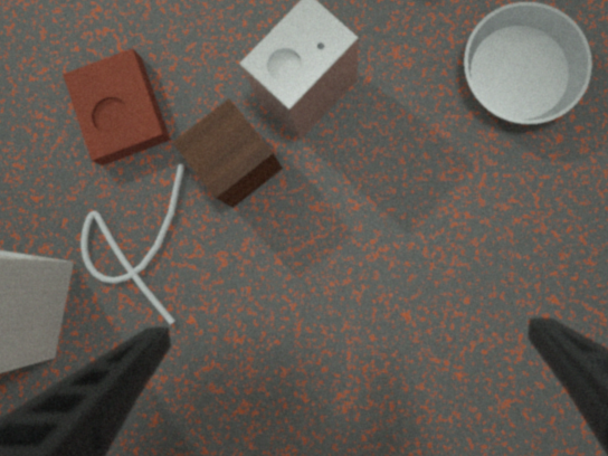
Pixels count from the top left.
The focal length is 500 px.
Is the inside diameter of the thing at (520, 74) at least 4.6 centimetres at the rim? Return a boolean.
true
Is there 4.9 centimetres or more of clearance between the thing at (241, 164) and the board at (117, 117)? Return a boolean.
false
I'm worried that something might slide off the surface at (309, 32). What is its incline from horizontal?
approx. 0°
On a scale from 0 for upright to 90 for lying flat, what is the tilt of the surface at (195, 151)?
approx. 90°
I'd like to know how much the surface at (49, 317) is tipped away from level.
approx. 90°
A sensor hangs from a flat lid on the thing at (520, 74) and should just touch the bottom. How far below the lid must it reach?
approx. 1.7 centimetres
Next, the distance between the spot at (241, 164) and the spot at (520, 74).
approx. 21.6 centimetres
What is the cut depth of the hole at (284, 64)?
approx. 0.5 centimetres
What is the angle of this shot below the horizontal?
approx. 82°
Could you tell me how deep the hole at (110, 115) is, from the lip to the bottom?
approx. 0.4 centimetres
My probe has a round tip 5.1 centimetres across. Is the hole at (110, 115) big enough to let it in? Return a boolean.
false
